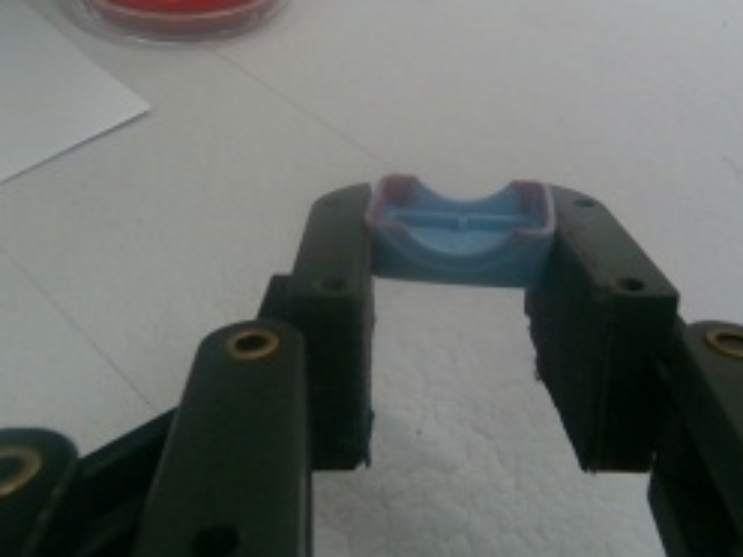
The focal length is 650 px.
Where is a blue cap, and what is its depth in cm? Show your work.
Position in the image: (456, 232)
Endpoints: (369, 227), (551, 235)
Size in pixels = √((551 - 369)² + (235 - 227)²) = 182 px
Actual size ≈ 2.3 cm
Depth = focal length · actual size / size in pixels = 650 · 2.3 / 182 = 8.2 cm
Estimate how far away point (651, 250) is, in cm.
18.2
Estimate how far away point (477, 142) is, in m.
0.205
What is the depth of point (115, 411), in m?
0.131
